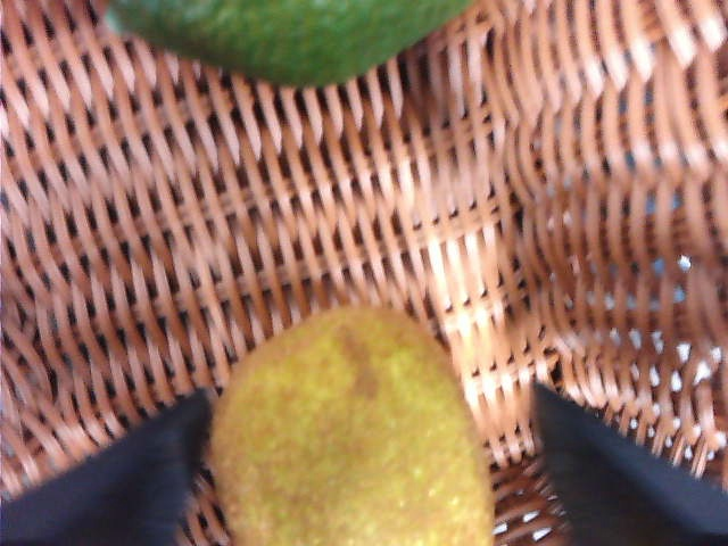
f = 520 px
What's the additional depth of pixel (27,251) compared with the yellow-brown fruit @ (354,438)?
approximately 1.5 inches
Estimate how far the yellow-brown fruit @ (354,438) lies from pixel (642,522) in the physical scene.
approximately 1.8 inches
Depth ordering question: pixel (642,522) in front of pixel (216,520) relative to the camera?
yes
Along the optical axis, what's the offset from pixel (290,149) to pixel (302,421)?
approximately -1.5 inches
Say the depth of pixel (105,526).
approximately 3.1 inches
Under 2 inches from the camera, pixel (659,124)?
no
